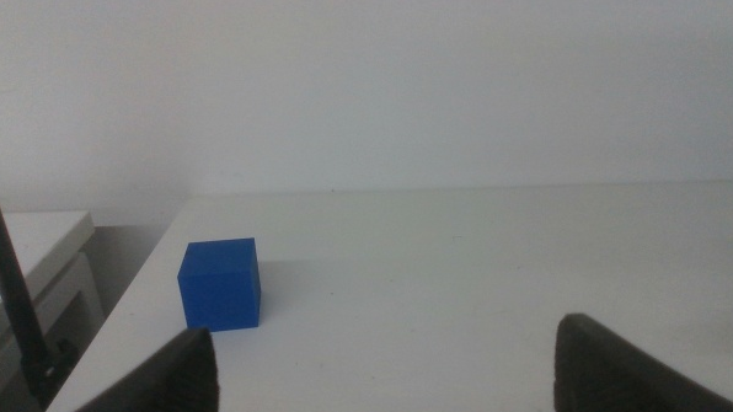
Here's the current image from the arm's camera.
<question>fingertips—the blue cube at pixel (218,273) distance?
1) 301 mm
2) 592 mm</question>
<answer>1</answer>
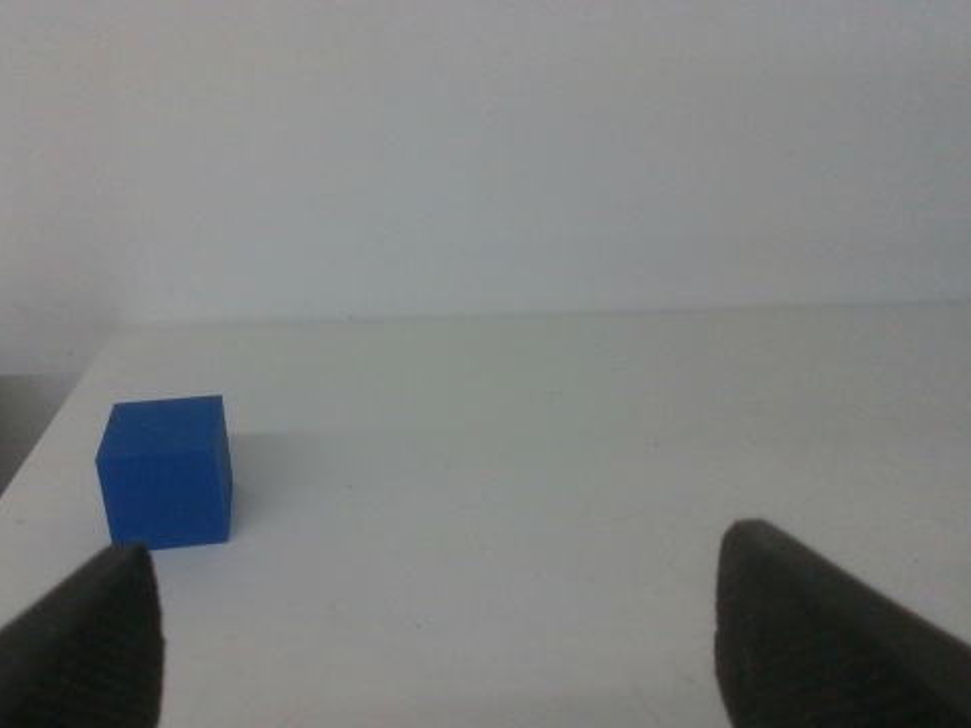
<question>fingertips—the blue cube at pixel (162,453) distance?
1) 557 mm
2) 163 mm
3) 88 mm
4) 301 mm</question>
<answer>4</answer>
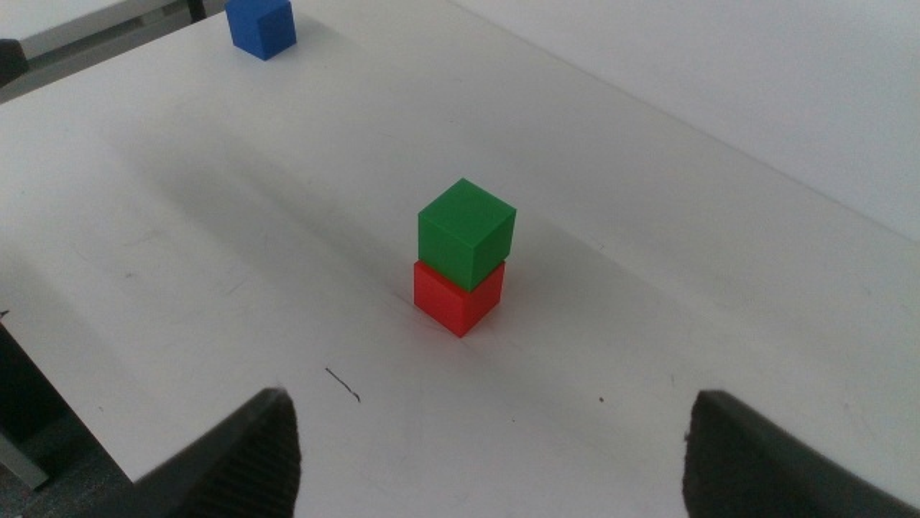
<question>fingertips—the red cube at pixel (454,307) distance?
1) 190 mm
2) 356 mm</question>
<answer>2</answer>
